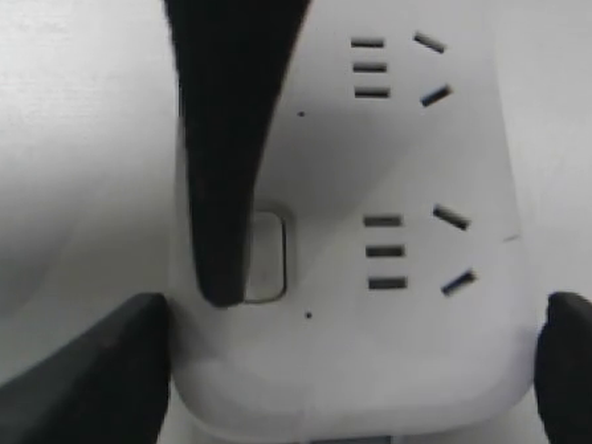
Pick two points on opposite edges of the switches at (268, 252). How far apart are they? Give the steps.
Actual size ≈ 1.8 cm
Endpoints: (265, 302), (272, 213)
Size in pixels = √((272 - 265)² + (302 - 213)²) = 89 px
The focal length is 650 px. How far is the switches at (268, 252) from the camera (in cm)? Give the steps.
Distance from the camera = focal length · actual size / size in pixels = 650 · 1.8 / 89 = 13.1 cm
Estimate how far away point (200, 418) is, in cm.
11.4
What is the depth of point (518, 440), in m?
0.15
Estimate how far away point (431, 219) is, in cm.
13.1
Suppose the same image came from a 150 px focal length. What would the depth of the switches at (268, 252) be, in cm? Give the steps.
Distance from the camera = focal length · actual size / size in pixels = 150 · 1.8 / 89 = 3.0 cm
